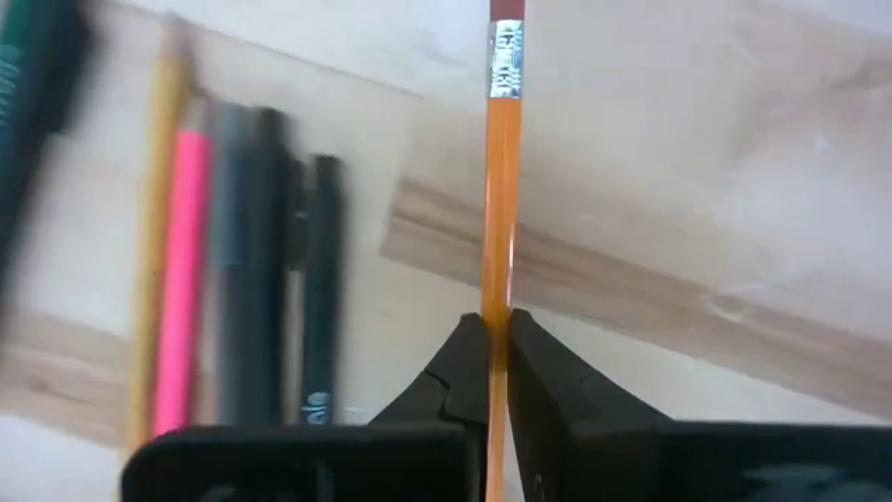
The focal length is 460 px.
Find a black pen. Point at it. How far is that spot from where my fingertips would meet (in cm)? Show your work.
Where the fingertips would meet: at (492, 333), depth: about 10.9 cm
Black pen: at (324, 257), depth: about 12.7 cm
Ahead = object depth - fingertip depth = 12.7 - 10.9 = 1.8 cm
Right of the fingertips: about -4.5 cm
Down from the fingertips: about -1.8 cm
Distance = sqrt(ahead^2 + right^2 + down^2) = sqrt(1.8^2 + (-4.5)^2 + (-1.8)^2) = 5.2 cm
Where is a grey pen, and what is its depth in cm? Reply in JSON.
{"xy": [230, 131], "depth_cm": 12.3}
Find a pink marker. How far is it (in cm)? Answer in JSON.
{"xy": [181, 304], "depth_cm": 13.0}
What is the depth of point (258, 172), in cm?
12.1
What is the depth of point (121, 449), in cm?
14.8
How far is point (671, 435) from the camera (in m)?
0.037
